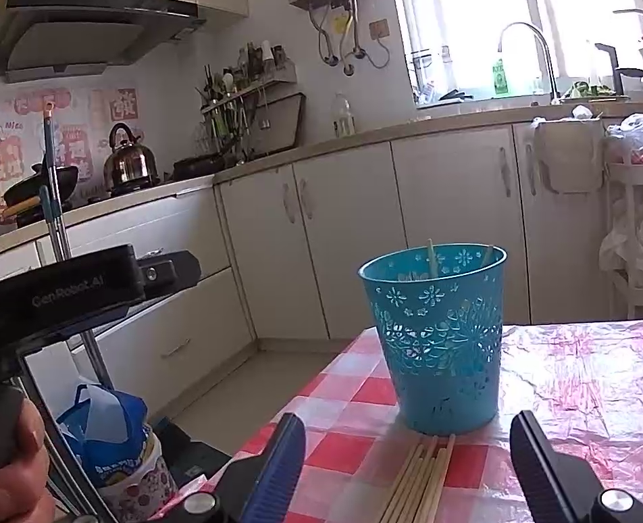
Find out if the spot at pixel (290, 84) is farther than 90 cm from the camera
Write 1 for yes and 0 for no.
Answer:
1
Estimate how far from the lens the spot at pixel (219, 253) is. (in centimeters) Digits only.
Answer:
165
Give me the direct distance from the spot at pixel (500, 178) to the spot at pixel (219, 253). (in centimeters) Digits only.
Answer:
109
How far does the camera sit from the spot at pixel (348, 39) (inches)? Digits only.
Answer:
68
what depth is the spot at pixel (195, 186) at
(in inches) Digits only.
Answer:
61
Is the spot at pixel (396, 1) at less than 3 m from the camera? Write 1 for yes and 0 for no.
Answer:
1
